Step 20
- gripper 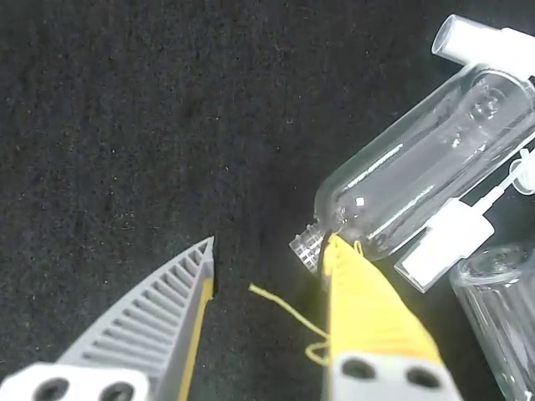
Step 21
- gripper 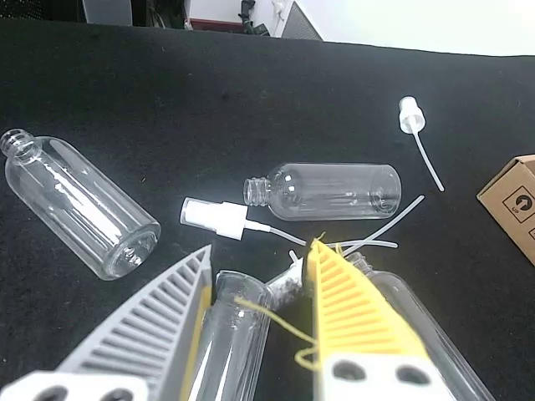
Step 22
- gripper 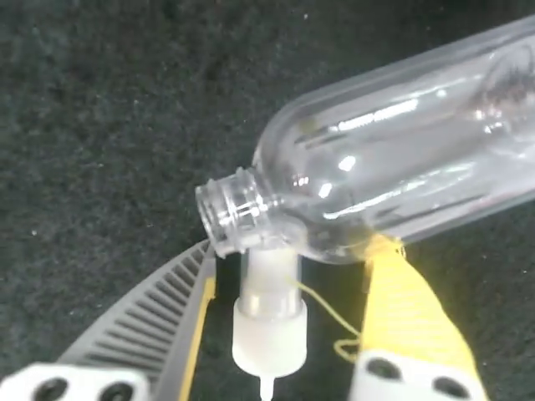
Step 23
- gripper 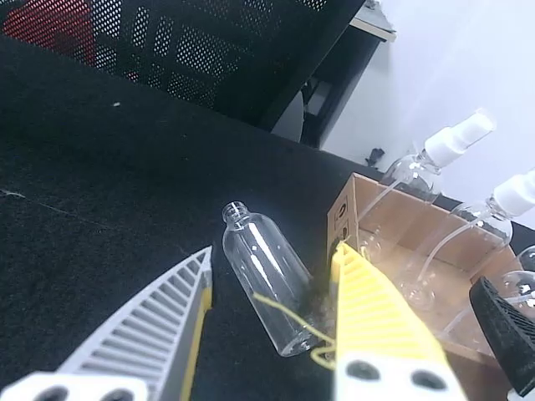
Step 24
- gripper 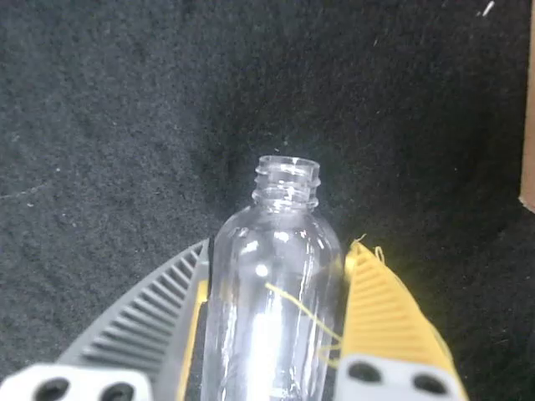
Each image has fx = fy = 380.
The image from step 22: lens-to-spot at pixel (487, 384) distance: 159mm.
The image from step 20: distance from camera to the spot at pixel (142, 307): 98mm.
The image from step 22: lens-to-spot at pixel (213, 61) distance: 107mm.
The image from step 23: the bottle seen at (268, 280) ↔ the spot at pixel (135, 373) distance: 152mm.
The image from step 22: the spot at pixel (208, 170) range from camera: 117mm.
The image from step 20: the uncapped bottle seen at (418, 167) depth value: 154mm.
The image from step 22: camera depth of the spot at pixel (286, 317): 109mm.
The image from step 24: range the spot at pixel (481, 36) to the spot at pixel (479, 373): 151mm.
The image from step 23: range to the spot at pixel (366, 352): 84mm.
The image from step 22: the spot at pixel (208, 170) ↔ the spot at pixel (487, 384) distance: 149mm.
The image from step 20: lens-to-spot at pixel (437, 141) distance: 154mm.
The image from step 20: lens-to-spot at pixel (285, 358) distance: 178mm.
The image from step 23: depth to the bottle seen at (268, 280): 227mm.
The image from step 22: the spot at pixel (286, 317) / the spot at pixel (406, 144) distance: 59mm.
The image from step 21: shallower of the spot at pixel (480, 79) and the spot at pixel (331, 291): The spot at pixel (331, 291).
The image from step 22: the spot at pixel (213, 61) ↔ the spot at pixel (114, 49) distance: 27mm.
